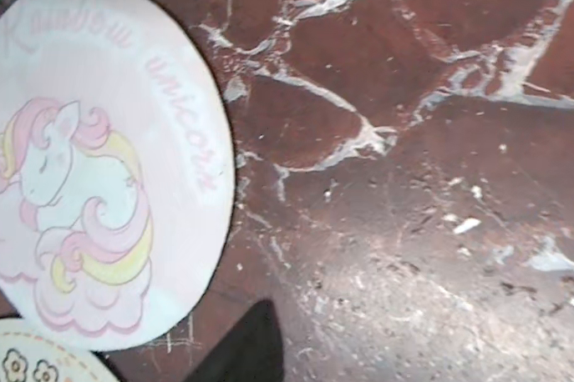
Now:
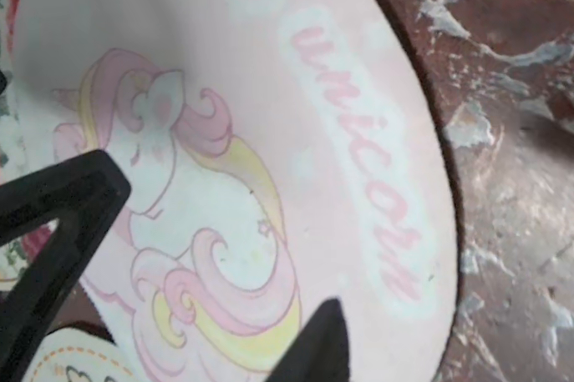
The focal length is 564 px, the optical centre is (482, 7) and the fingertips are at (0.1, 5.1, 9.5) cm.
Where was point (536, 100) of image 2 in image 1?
[262, 68]
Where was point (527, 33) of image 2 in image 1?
[255, 39]
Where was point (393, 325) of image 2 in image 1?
[203, 210]
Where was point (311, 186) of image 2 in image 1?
[156, 145]
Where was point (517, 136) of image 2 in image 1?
[255, 88]
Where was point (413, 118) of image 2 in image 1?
[208, 91]
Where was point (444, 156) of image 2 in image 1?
[223, 107]
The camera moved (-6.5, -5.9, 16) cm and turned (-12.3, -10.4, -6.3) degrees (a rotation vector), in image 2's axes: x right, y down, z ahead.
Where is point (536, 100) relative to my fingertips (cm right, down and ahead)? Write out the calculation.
Same point in image 1: (262, 68)
Lens distortion: small
Without the rotation = (262, 68) rotated by (12.3, 10.4, 6.3) degrees = (374, -72)
Parallax in y = -72 - 100 = -172 px
Pixels from centre = -72 - 7 = -79 px
Depth = (focal length * move down - pixels from centre * move ahead) / parallax = (564 * (-5.9) - (-79) * 16) / (-172) = (-3327.6 - (-1264)) / (-172) = -2063.6 / (-172) = 12.0 cm
Right of the camera ~ 1.2 cm
Down from the camera ~ 1.8 cm
Offset = (right, down, depth) - fingertips = (1.2, 1.8, 12.0) - (0.1, 5.1, 9.5) = (1.1, -3.3, 2.5) cm
Between the fingers? no
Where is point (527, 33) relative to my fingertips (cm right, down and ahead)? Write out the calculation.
Same point in image 1: (255, 39)
Lens distortion: small
Without the rotation = (255, 39) rotated by (12.3, 10.4, 6.3) degrees = (369, -100)
Parallax in x = 369 - 527 = -158 px
Pixels from centre = 369 - 482 = -113 px
Depth = (focal length * move right - pixels from centre * move ahead) / parallax = (564 * (-6.5) - (-113) * 16) / (-158) = (-3666 - (-1808)) / (-158) = -1858 / (-158) = 11.8 cm
Right of the camera = (x - centre x) * depth / focal length = (527 - 482) * 11.8 / 564 = 0.9 cm
Down from the camera = (y - centre y) * depth / focal length = (33 - 7) * 11.8 / 564 = 0.5 cm
Offset = (right, down, depth) - fingertips = (0.9, 0.5, 11.8) - (0.1, 5.1, 9.5) = (0.8, -4.6, 2.3) cm
Between the fingers? no
